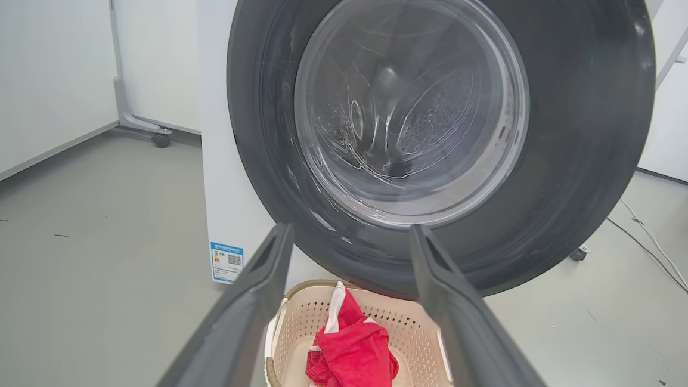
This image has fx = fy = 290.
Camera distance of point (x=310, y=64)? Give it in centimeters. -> 36 cm
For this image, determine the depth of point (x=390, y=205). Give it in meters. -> 0.45 m
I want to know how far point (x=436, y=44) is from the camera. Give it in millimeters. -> 365 mm
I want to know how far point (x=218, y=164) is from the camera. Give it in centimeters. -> 46 cm
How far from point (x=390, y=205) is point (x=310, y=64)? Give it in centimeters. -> 23 cm
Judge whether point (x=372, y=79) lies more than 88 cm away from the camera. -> Nope
